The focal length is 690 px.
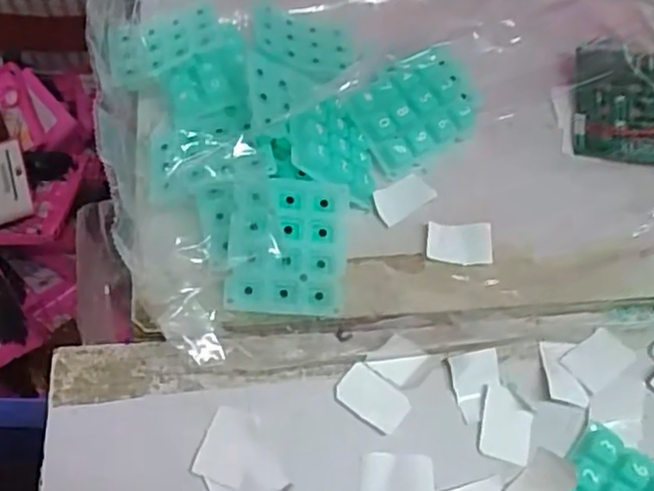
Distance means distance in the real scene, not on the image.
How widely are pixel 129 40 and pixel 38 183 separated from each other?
0.624 meters

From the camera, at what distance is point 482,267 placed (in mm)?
320

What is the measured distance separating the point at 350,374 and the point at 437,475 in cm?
5.4

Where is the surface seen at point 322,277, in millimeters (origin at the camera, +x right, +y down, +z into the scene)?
(-2, 14, 295)

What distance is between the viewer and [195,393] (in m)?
0.290

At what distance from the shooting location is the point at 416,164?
34.7cm

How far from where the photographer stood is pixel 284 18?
380 mm

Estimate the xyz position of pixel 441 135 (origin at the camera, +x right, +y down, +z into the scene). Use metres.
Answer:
(0.057, -0.055, 0.349)

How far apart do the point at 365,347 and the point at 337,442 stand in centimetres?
4.3

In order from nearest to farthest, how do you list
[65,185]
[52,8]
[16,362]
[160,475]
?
[160,475]
[16,362]
[65,185]
[52,8]

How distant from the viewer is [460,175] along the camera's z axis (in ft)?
1.142

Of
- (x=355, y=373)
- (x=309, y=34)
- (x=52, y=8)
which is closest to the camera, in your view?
(x=355, y=373)

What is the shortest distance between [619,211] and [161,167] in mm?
220

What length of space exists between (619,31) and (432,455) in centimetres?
25.8

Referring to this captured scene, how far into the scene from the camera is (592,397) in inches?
11.85

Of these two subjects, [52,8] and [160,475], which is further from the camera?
[52,8]

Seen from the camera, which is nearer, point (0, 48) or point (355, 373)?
point (355, 373)

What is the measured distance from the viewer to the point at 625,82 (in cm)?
37.6

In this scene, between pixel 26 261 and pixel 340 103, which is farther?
pixel 26 261

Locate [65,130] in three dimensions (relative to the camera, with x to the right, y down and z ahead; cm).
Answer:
(-38.1, -16.8, 99.3)

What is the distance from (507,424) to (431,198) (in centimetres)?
11.1

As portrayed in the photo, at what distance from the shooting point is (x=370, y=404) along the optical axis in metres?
0.293

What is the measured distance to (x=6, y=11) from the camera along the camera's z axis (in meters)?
1.119
